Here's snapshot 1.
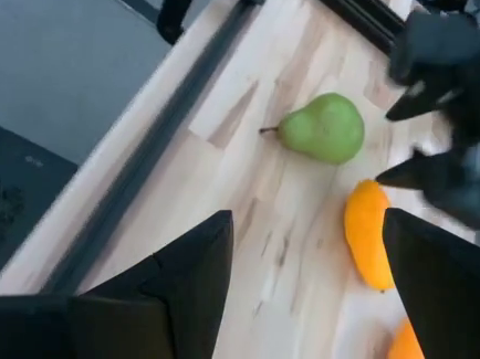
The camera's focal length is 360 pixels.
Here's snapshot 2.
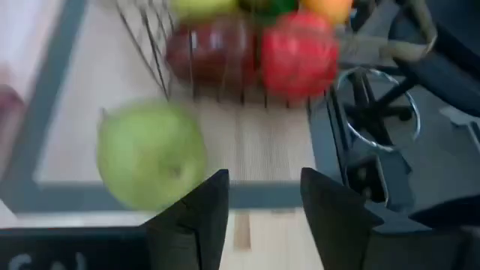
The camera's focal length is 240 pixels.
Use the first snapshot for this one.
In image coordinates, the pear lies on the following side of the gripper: right.
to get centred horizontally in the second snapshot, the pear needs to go right.
